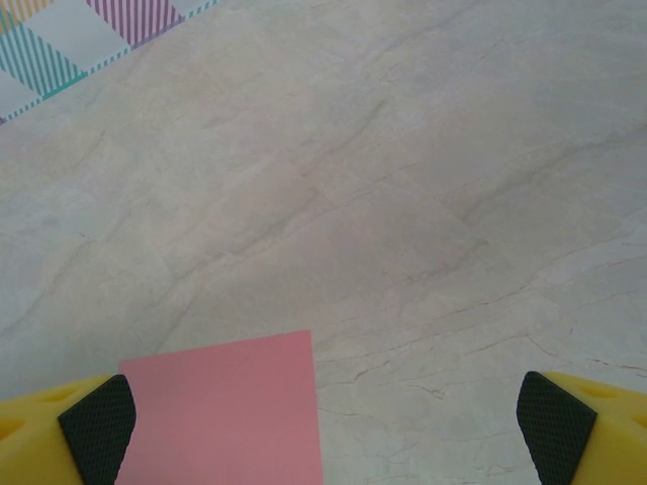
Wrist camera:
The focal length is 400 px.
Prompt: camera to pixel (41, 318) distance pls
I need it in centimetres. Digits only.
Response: 41.6

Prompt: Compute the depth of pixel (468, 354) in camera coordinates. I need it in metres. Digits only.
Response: 0.249

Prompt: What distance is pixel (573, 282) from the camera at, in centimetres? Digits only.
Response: 24.0

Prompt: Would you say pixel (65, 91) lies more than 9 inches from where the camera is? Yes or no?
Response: yes

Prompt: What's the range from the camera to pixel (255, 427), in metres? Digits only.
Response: 0.286

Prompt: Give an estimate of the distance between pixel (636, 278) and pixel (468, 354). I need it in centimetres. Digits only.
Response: 10.5

